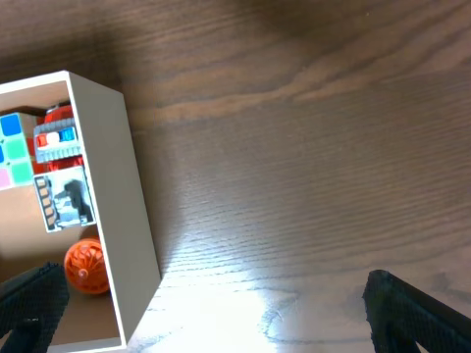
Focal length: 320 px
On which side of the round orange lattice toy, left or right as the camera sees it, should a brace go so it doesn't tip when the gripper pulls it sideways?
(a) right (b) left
a
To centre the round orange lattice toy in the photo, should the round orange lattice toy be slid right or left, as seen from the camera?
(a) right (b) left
a
